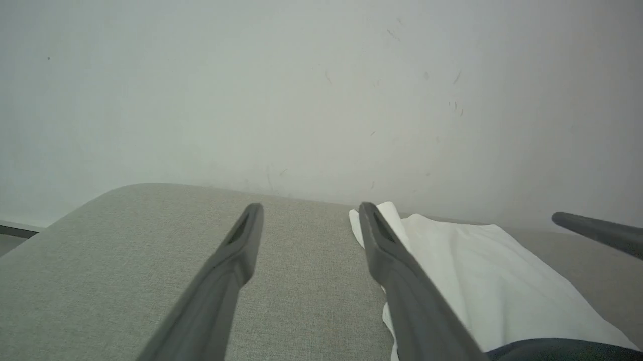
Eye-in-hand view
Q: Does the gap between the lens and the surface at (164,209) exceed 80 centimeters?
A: No.
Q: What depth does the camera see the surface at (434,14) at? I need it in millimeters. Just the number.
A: 455
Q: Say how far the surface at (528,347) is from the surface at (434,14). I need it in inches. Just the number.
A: 20.4
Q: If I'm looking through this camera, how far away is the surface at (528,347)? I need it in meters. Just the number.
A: 0.204
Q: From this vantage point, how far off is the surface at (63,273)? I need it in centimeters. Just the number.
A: 26.7
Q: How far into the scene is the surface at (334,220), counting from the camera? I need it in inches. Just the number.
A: 16.5
